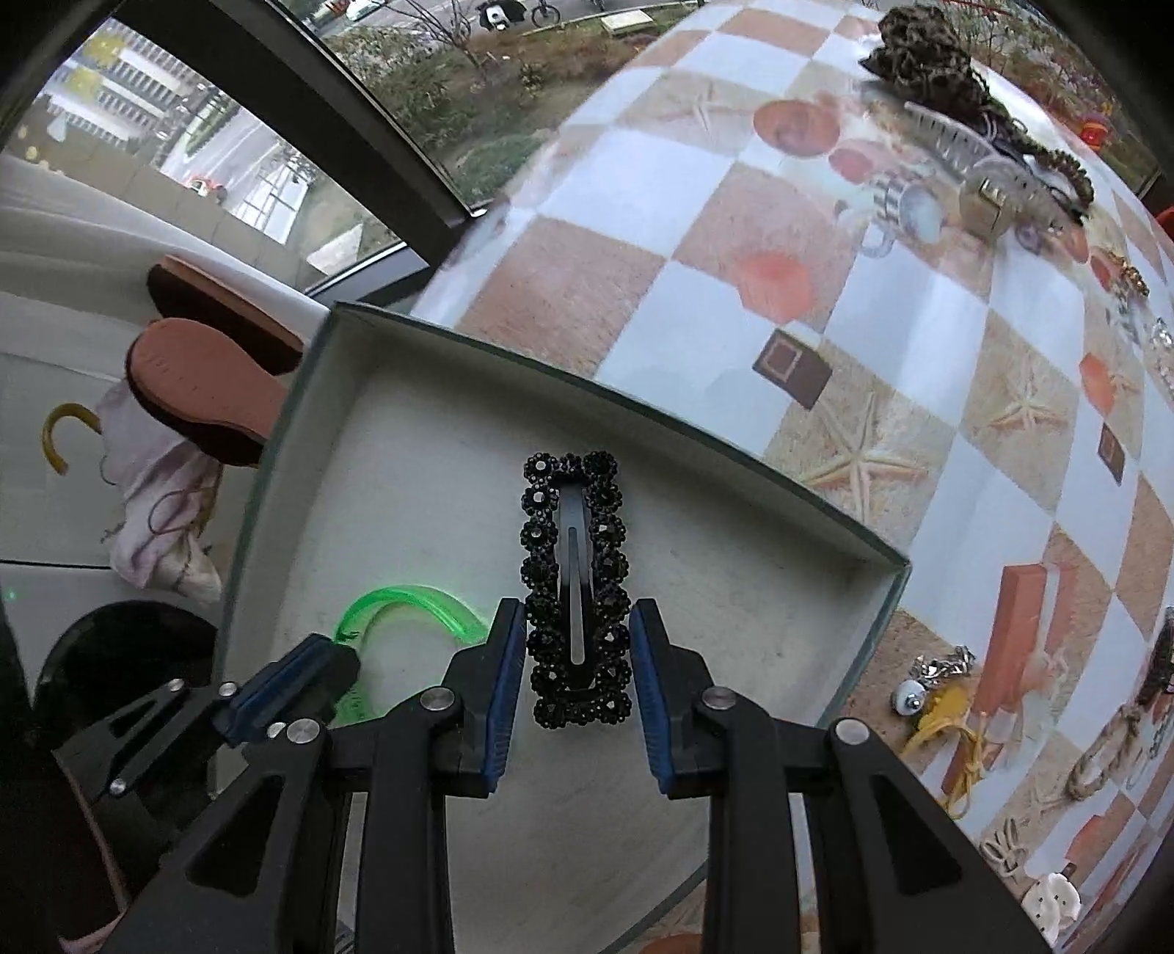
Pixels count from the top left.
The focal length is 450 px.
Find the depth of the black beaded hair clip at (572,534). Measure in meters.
Maybe 0.129 m.
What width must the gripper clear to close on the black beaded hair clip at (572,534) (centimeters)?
My estimate is 2.6 cm.
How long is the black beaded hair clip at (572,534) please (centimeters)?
Probably 8.1 cm.
